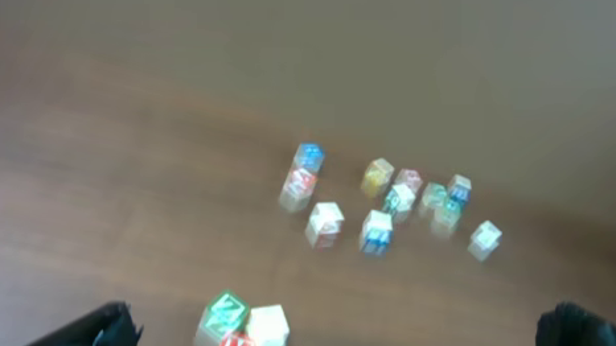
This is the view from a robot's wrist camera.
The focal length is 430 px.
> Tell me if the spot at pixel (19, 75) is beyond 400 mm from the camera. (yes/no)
Yes.
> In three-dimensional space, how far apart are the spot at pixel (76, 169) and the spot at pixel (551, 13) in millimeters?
664 mm.
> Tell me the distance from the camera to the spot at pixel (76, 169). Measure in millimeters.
489 mm.
